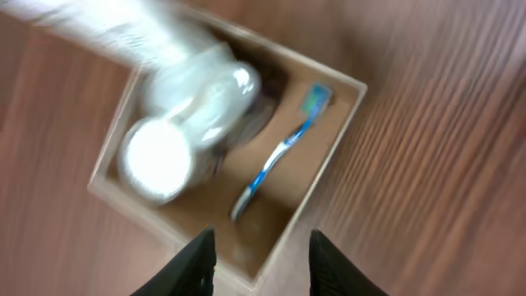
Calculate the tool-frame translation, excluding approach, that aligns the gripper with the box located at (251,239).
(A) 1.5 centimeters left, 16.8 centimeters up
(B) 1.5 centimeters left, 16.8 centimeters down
(B)

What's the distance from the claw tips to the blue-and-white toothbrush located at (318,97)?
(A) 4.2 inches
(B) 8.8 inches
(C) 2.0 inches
(B)

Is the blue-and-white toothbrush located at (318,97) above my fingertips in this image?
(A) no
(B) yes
(B)

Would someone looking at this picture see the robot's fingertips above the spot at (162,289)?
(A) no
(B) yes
(B)

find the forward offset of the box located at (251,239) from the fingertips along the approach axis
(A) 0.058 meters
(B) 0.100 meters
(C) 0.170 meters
(C)

